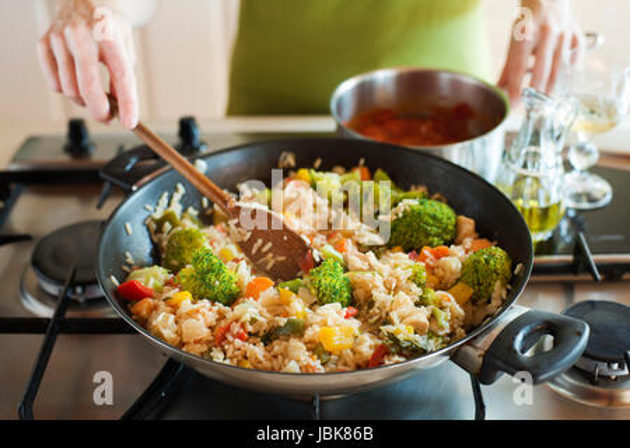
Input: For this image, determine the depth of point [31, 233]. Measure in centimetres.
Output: 84.6 centimetres
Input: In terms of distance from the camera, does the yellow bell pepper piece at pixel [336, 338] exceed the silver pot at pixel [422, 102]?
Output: no
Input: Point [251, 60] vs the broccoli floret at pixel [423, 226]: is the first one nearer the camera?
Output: no
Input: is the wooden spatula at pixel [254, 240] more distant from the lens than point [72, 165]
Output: no
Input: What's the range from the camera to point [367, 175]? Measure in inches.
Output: 31.9 inches
